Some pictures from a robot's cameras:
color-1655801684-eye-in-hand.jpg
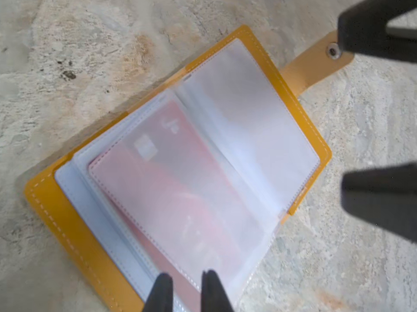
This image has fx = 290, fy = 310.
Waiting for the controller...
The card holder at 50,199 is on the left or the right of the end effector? Left.
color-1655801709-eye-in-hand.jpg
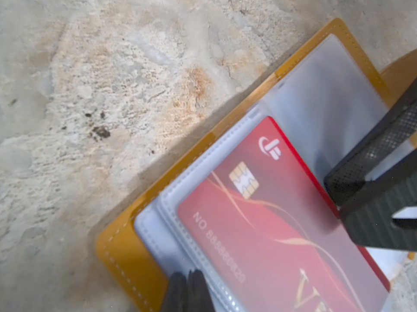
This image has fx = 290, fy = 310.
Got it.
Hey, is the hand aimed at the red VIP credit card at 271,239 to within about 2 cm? Nope.
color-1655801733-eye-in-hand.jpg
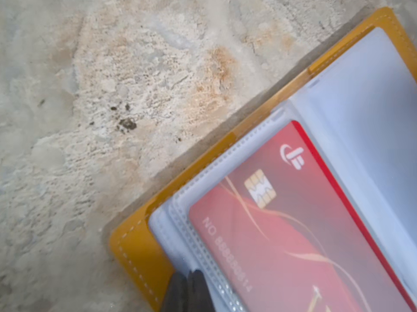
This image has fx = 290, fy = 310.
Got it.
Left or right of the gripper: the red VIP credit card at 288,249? Right.
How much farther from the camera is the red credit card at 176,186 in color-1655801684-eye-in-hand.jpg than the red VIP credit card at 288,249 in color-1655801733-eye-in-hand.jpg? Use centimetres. 4.3 cm.
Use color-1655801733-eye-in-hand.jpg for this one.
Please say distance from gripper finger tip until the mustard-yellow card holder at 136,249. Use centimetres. 1.9 cm.
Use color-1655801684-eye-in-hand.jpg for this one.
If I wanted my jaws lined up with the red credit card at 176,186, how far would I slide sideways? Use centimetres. Left by 0.3 cm.
